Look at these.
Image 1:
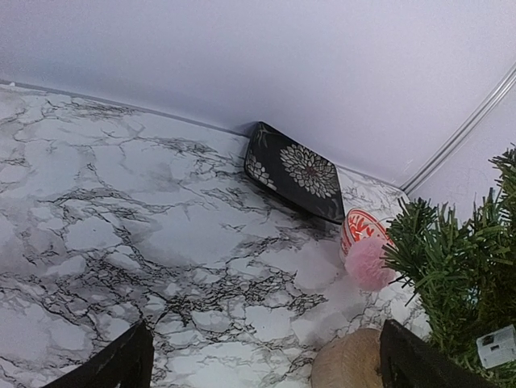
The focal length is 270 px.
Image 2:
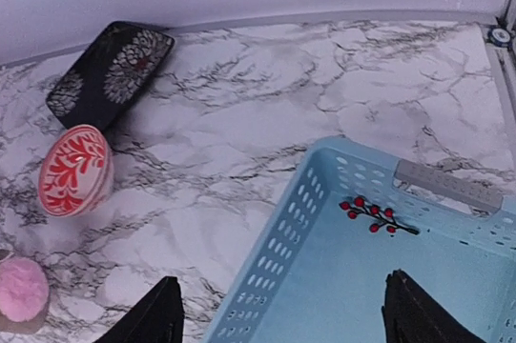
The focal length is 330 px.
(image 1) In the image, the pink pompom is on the right.
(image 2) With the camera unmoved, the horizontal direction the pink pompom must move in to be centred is right.
